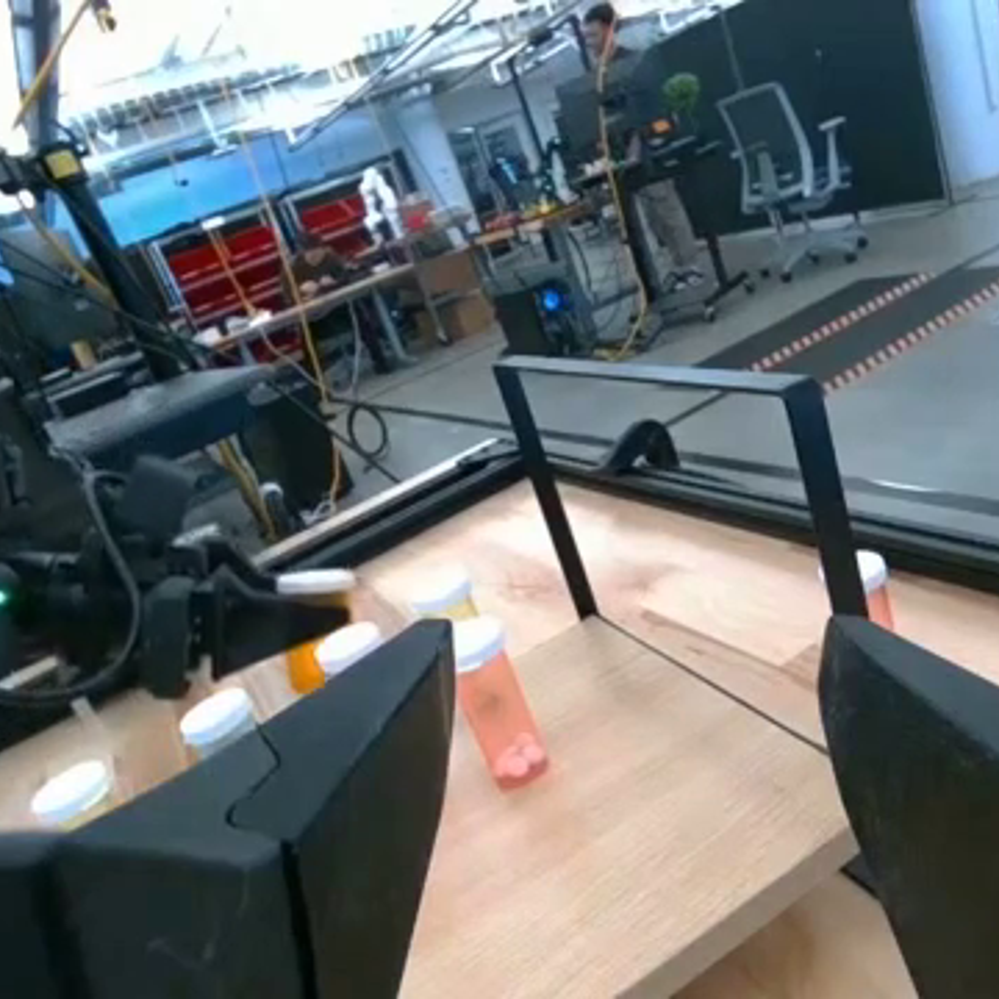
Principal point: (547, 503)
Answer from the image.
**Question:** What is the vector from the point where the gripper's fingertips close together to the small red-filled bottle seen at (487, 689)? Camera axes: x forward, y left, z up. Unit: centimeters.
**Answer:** (23.6, 3.2, -5.4)

